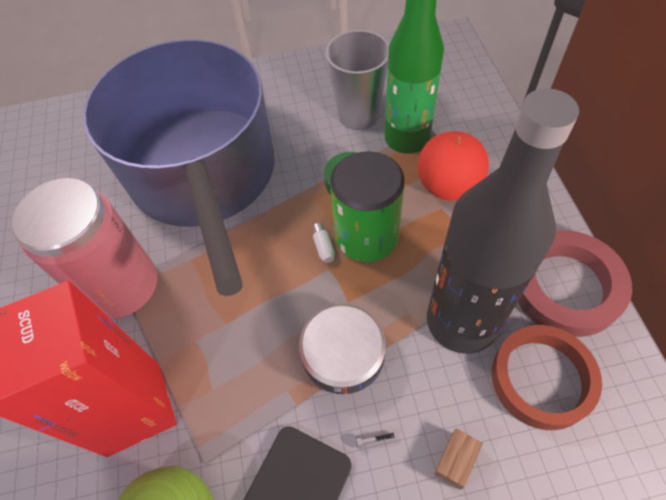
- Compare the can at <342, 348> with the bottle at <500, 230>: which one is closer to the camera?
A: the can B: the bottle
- B
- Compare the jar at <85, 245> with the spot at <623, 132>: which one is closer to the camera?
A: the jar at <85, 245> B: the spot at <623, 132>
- A
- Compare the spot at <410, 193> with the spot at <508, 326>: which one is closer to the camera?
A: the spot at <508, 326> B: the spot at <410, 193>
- A
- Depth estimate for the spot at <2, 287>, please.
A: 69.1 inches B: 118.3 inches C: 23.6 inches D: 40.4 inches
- C
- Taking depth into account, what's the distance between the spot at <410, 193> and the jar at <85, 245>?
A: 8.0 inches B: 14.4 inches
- B
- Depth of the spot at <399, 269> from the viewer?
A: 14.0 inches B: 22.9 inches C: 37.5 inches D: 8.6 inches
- B
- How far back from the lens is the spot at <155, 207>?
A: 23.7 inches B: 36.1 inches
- A
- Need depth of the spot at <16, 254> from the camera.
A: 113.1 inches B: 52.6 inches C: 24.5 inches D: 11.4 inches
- C
